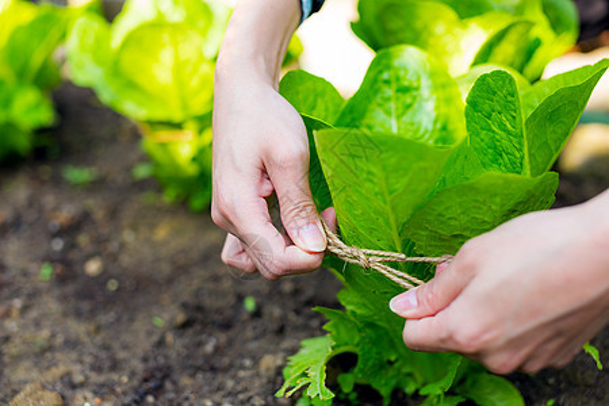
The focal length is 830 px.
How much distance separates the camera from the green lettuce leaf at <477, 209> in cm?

62.1 cm

